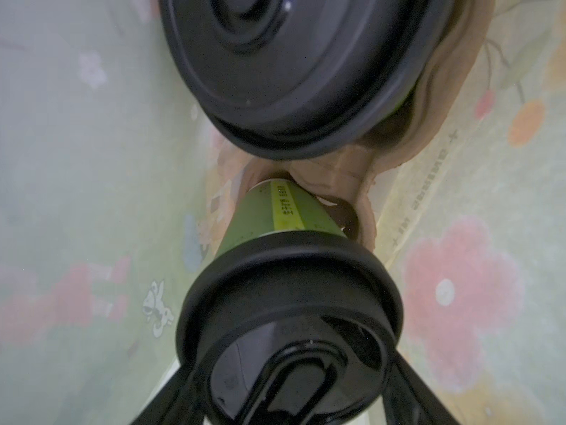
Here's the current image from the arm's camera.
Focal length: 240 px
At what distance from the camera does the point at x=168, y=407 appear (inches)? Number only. 2.5
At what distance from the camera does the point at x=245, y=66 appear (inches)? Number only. 2.8
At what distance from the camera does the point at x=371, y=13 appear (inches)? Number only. 2.2
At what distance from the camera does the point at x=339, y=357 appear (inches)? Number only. 2.8
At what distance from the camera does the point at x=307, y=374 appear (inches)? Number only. 2.7
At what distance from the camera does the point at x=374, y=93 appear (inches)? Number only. 2.7
